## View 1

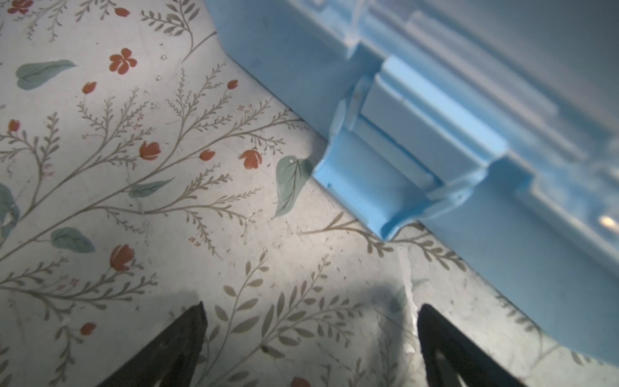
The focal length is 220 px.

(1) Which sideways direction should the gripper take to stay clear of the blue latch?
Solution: left
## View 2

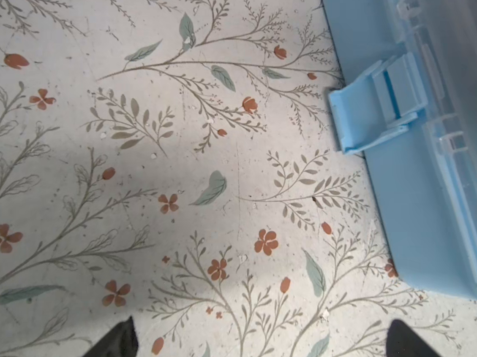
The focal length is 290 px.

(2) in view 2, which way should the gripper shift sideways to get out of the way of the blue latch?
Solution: left
